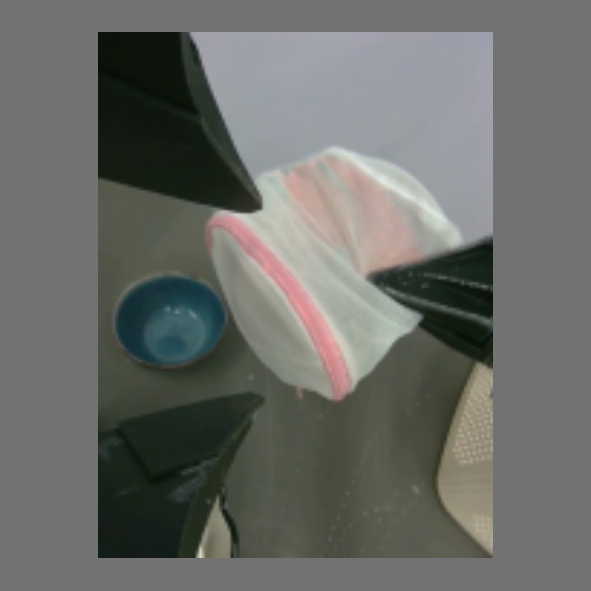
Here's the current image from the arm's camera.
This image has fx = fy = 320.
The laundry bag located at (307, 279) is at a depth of 18.7 cm.
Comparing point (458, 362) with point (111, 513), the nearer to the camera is point (111, 513).
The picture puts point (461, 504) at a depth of 39.3 cm.
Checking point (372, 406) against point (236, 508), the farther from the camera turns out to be point (372, 406).
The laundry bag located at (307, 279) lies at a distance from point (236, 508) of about 33.1 cm.
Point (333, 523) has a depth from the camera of 39.4 cm.
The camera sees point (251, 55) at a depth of 43.8 cm.
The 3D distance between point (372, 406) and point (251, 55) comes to 53.3 cm.
